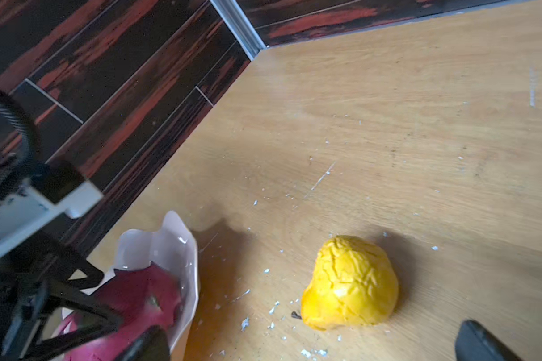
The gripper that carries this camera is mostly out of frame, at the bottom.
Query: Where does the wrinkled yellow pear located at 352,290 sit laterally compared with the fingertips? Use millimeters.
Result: right 28 millimeters
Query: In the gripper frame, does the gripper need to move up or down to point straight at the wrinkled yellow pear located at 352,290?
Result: down
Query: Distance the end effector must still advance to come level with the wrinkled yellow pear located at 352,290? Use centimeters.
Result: 8.8 centimeters
